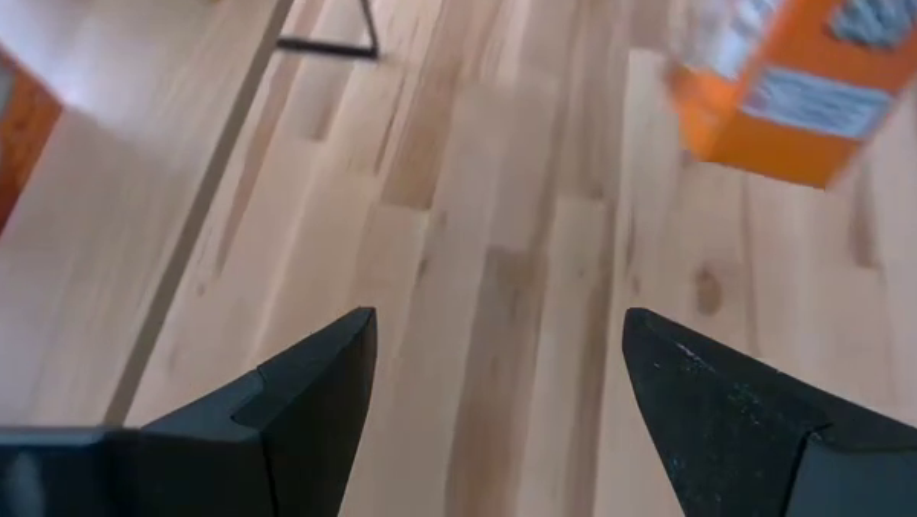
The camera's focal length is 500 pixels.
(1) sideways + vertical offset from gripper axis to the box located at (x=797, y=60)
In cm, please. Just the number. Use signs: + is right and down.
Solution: [7.9, -5.7]
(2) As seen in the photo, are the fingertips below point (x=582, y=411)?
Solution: no
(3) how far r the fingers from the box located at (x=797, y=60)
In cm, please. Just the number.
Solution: 10.7
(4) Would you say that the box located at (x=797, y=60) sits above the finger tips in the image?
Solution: yes
